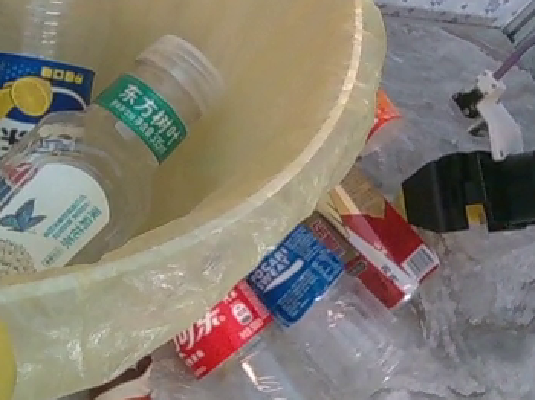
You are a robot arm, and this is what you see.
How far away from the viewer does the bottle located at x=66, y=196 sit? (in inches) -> 8.9 inches.
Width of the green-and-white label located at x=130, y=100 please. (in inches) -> 0.7 inches.
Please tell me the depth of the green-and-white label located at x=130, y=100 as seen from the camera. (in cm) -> 25.1 centimetres.
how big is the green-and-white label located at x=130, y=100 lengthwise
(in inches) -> 1.5 inches.
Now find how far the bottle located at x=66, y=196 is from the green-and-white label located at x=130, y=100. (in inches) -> 1.9 inches.
